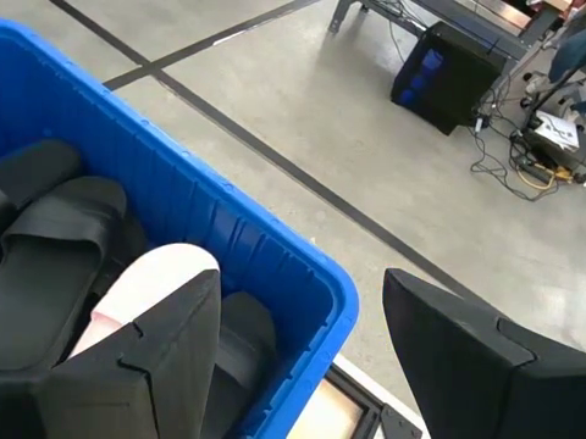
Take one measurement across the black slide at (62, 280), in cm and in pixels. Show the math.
Actual size ≈ 10.2 cm
Opposite edges: (3, 261), (99, 293)
Size in the image = √((99 − 3)² + (293 − 261)²) = 101 px
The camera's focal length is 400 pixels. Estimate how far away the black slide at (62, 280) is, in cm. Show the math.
Distance = focal length × actual size ÷ size in the image = 400 × 10.2 ÷ 101 = 40.4 cm
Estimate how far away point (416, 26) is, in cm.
256.2
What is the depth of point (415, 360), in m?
0.089
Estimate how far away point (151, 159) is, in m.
0.462
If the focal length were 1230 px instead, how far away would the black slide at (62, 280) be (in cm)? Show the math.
Distance = focal length × actual size ÷ size in the image = 1230 × 10.2 ÷ 101 = 124.2 cm
